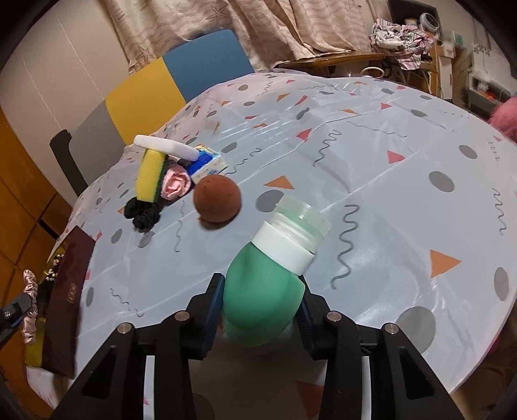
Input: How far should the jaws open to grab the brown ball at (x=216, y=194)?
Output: 4.6 centimetres.
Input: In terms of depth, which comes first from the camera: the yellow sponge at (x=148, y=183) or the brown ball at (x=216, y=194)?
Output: The brown ball.
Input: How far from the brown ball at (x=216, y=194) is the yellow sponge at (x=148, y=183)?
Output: 13.0 centimetres.
